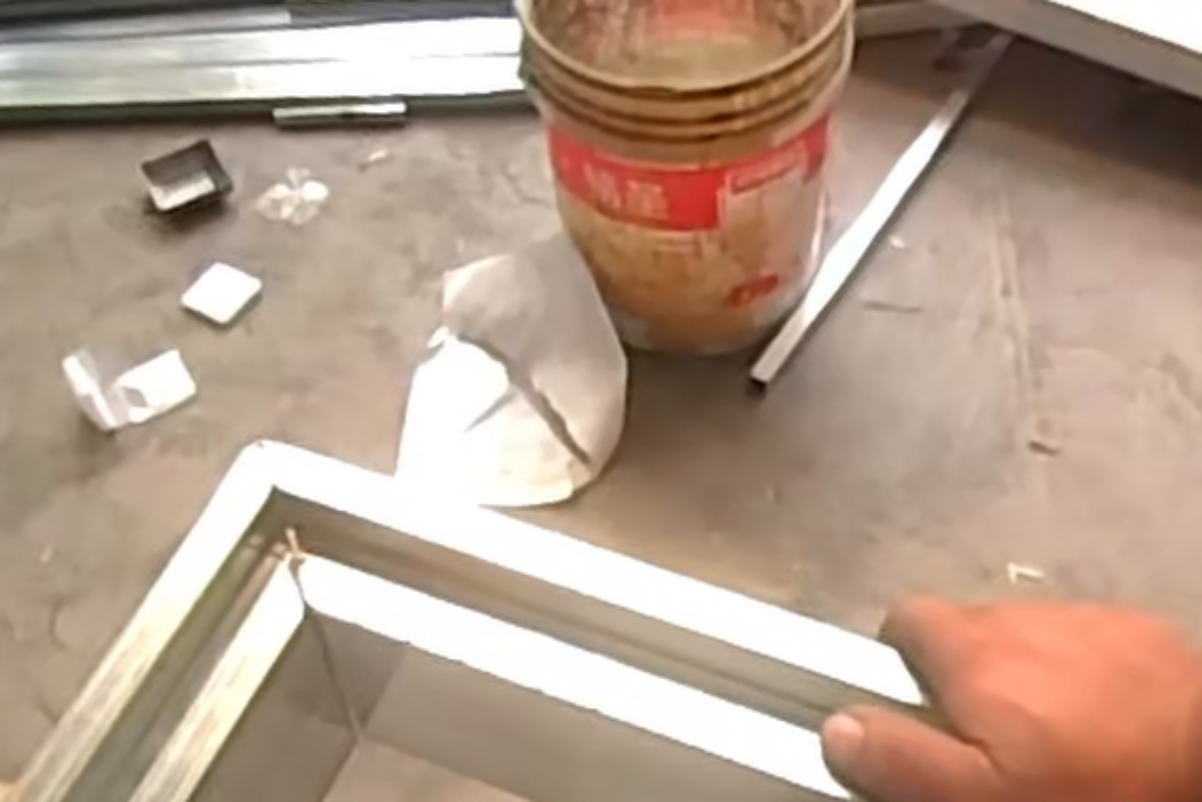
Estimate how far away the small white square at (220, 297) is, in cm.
173.2
